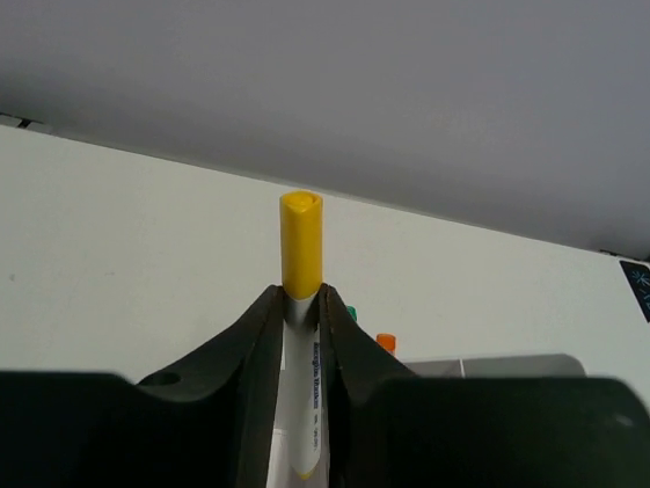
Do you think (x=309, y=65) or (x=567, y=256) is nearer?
(x=309, y=65)

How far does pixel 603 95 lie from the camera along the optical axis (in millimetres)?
398

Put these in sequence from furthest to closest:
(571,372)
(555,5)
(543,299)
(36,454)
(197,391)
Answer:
(543,299), (555,5), (571,372), (197,391), (36,454)

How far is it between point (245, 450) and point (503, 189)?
461mm

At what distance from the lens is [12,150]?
0.391 metres

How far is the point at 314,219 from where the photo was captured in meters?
0.129

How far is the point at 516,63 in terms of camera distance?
0.383 metres

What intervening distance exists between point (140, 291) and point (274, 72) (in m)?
0.222

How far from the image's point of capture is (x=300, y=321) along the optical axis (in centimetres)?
14.3

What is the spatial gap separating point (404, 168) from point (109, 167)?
0.930 ft

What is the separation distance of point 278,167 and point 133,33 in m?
0.180

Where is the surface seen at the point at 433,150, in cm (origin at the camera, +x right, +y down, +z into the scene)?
(10.8, -9.3, 45.1)

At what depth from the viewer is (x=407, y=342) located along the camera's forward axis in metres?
0.348

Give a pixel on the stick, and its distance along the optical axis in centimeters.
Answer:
(301,240), 13.1 centimeters

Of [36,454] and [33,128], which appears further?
[33,128]

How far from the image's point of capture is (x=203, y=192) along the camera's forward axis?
0.406 metres

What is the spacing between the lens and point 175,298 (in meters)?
0.330

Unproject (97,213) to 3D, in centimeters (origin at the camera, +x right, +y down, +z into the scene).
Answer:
(-18.4, -2.4, 36.5)
